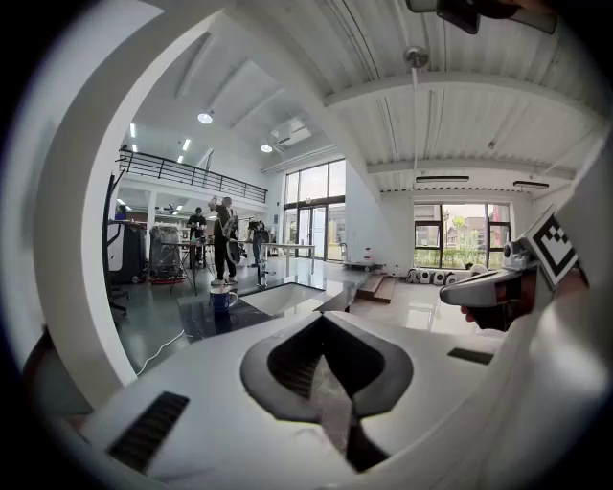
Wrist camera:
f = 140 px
### Now determine: point (x=379, y=239) or point (x=202, y=220), which is farther from the camera?
Point (x=379, y=239).

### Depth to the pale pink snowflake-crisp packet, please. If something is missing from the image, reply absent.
absent

### What's the camera's distance to point (x=192, y=196)?
3.56 m.

### Quick one: point (x=310, y=133) or the cup, which is farther out from the camera? If something is missing from the image, reply absent.
Point (x=310, y=133).

